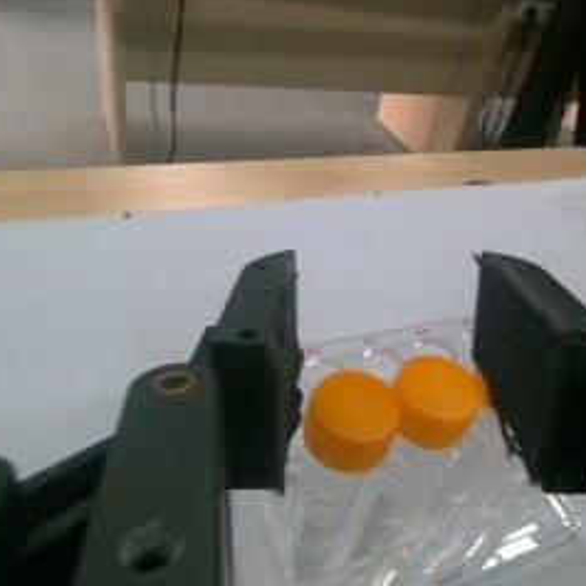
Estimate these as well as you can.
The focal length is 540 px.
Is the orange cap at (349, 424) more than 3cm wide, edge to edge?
no
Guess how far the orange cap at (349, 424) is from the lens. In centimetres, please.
11.5cm
